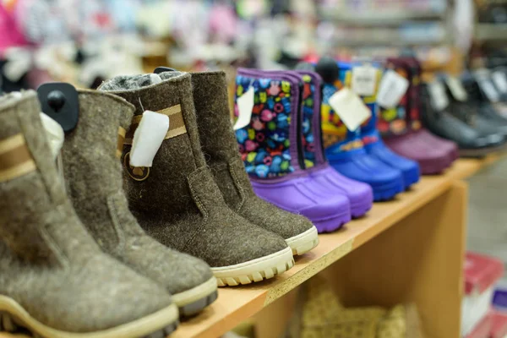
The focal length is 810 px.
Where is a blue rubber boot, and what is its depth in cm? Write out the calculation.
Pixel: (353, 148)
Edge pixels: (316, 68), (385, 198)
Size in pixels = √((385 − 316)² + (198 − 68)²) = 147 px
True size ≈ 20.1 cm
Distance from the camera = focal length × true size / size in pixels = 810 × 20.1 / 147 = 110.8 cm
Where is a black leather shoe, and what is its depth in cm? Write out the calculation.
Pixel: (460, 128)
Edge pixels: (421, 106), (497, 150)
Size in pixels = √((497 − 421)² + (150 − 106)²) = 88 px
True size ≈ 15.6 cm
Distance from the camera = focal length × true size / size in pixels = 810 × 15.6 / 88 = 143.6 cm
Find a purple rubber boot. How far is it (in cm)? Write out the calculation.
Pixel: (283, 149)
Edge pixels: (249, 70), (318, 231)
Size in pixels = √((318 − 249)² + (231 − 70)²) = 175 px
True size ≈ 20.8 cm
Distance from the camera = focal length × true size / size in pixels = 810 × 20.8 / 175 = 96.3 cm
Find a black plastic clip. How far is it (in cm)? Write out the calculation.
Pixel: (60, 103)
Edge pixels: (47, 83), (75, 127)
Size in pixels = √((75 − 47)² + (127 − 83)²) = 52 px
True size ≈ 4.6 cm
Distance from the camera = focal length × true size / size in pixels = 810 × 4.6 / 52 = 71.7 cm
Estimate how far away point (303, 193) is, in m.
0.959
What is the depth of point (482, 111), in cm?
162.4
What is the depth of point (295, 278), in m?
0.809
